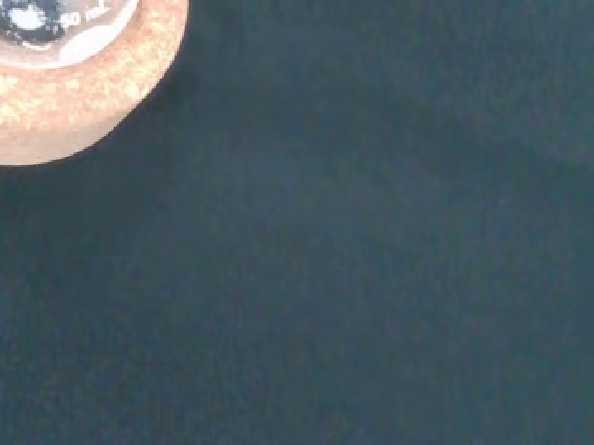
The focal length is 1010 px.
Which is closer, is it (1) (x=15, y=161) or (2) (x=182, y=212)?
(1) (x=15, y=161)

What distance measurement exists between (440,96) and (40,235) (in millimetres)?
132

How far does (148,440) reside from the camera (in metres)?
0.245

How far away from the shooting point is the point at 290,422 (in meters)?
0.263

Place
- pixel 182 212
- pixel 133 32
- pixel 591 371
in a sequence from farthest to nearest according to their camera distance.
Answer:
pixel 591 371
pixel 182 212
pixel 133 32

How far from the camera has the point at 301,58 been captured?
0.290 metres

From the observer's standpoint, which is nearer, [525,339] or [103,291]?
[103,291]

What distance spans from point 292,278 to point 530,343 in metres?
0.080

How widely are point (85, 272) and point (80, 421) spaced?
36 mm

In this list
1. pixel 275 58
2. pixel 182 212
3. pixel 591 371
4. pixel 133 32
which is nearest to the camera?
pixel 133 32

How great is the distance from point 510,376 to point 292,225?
8.0 cm

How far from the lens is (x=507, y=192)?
314 millimetres

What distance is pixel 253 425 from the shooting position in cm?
25.8

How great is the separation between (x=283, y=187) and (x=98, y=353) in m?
0.069

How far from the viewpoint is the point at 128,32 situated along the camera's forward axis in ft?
0.758

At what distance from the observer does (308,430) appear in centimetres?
26.5

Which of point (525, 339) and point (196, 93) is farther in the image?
point (525, 339)

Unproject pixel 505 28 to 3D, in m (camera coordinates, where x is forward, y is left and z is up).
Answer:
(0.328, -0.067, 0.063)

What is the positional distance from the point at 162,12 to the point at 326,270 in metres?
0.085

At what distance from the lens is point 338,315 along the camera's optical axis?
0.277 meters

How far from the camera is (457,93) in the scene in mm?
313

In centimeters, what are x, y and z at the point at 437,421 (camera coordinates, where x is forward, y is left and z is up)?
(28.4, -3.9, -5.5)

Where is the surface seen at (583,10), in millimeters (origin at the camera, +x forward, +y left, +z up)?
(346, -97, 72)
